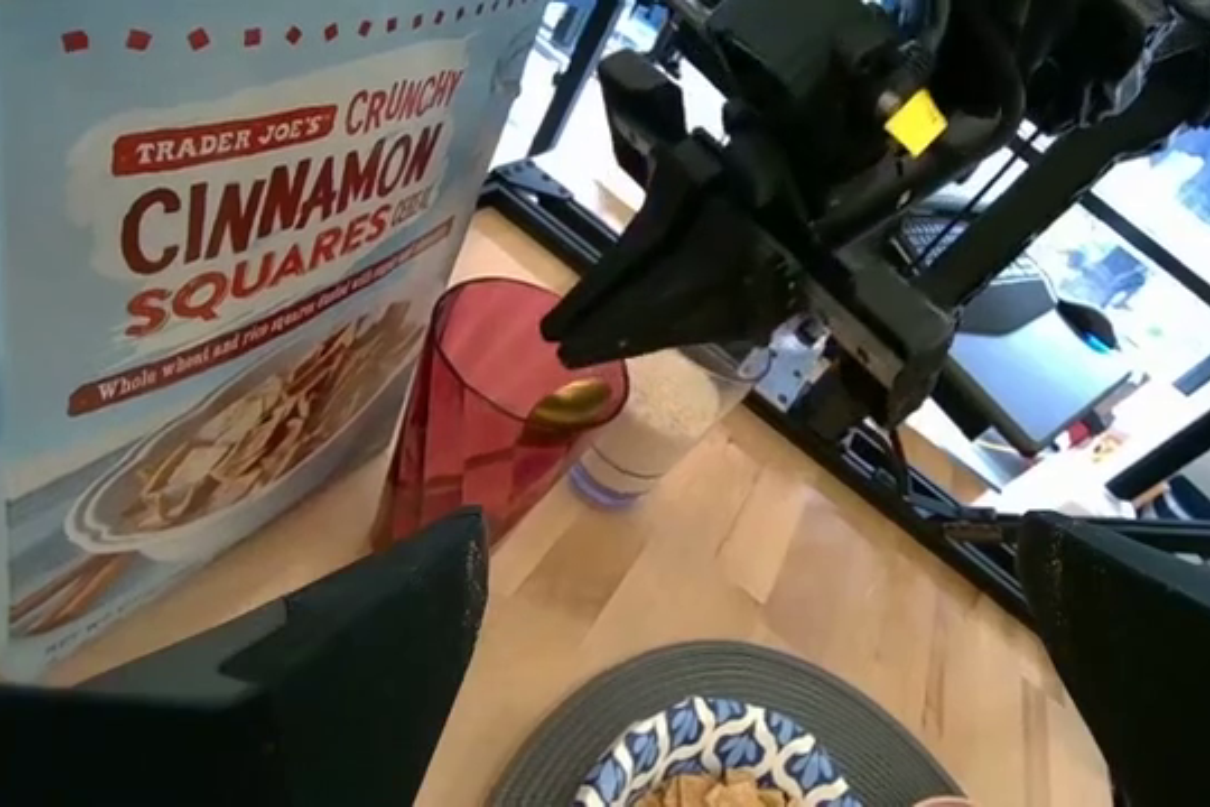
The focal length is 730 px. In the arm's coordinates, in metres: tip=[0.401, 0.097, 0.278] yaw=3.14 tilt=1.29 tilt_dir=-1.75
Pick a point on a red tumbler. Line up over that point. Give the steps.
Red tumbler: pixel (482, 415)
Where the gripper would land: below the picture
Offset right in the picture ~ -0.026 m
Offset up in the picture ~ 0.155 m
Picture right, in the arm's axes = (cos(yaw), sin(yaw)) = (cos(3.14), sin(3.14)) = (-1.000, 0.002)
Picture up, in the arm's axes = (-sin(yaw), cos(yaw)) = (-0.002, -1.000)
Move = offset right * picture right + offset up * picture up = -0.026 * (-1.000, 0.002) + 0.155 * (-0.002, -1.000) = (0.026, -0.155) m
New position = tip + move = (0.401, 0.097) + (0.026, -0.155) = (0.427, -0.058) m
Length of the move = sqrt(0.026**2 + (-0.155)**2) = 0.157 m
Lined up already (within 0.02 m)? 0.157 >= 0.02, so no
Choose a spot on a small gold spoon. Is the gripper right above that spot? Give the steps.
Small gold spoon: pixel (572, 404)
Where the gripper would land: below the picture
Offset right in the picture ~ 0.008 m
Offset up in the picture ~ 0.176 m
Picture right, in the arm's axes = (cos(yaw), sin(yaw)) = (cos(3.14), sin(3.14)) = (-1.000, 0.002)
Picture up, in the arm's axes = (-sin(yaw), cos(yaw)) = (-0.002, -1.000)
Move = offset right * picture right + offset up * picture up = 0.008 * (-1.000, 0.002) + 0.176 * (-0.002, -1.000) = (-0.008, -0.176) m
New position = tip + move = (0.401, 0.097) + (-0.008, -0.176) = (0.393, -0.079) m
Length of the move = sqrt((-0.008)**2 + (-0.176)**2) = 0.176 m
Lined up (within 0.02 m)? 0.176 >= 0.02, so no
